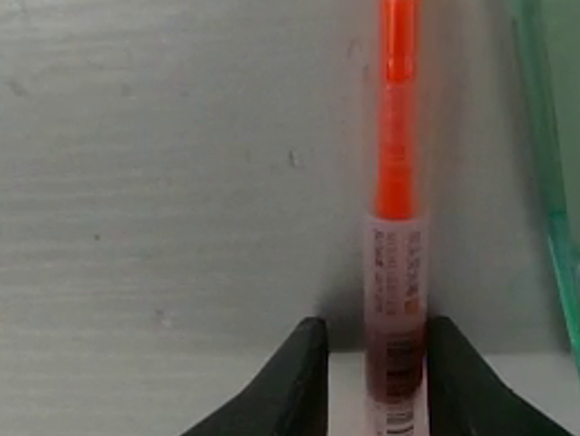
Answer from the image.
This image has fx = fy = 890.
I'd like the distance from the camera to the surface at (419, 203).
approximately 13.2cm

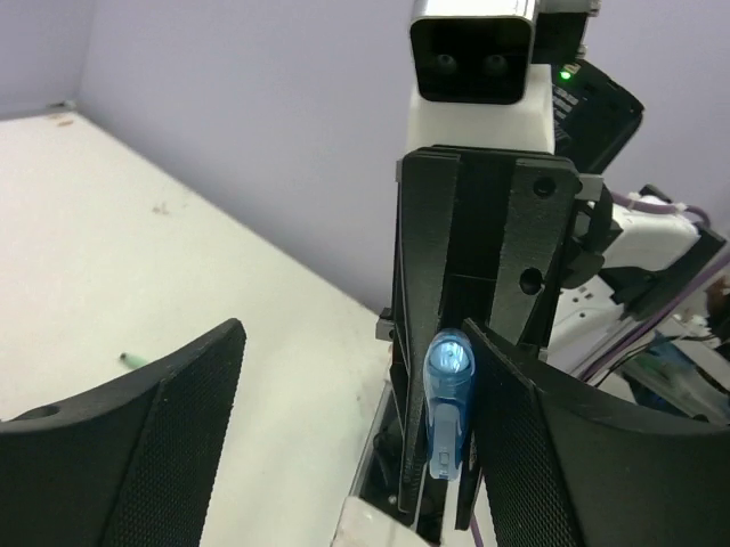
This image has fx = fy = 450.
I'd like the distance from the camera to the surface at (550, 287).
approximately 16.4cm

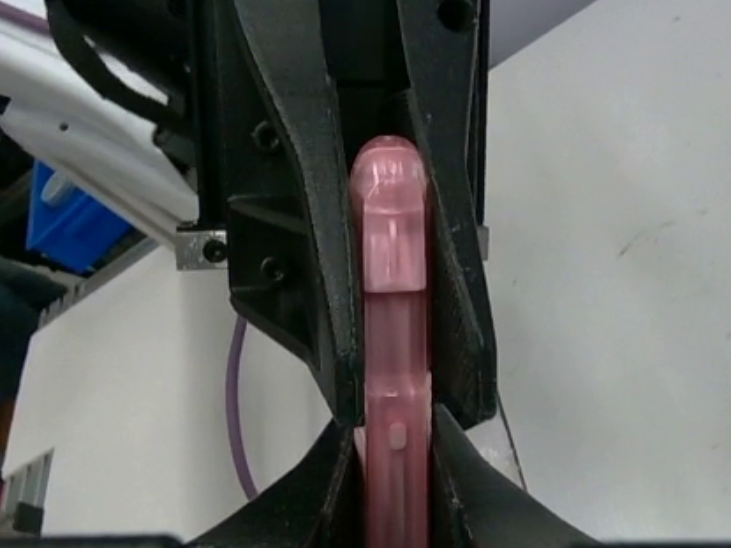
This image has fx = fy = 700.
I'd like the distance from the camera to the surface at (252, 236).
approximately 15.7cm

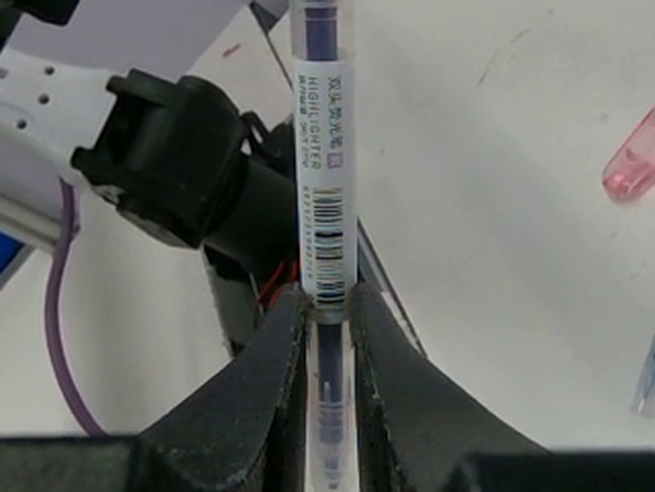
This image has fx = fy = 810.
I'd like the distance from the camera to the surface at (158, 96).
approximately 44.0cm

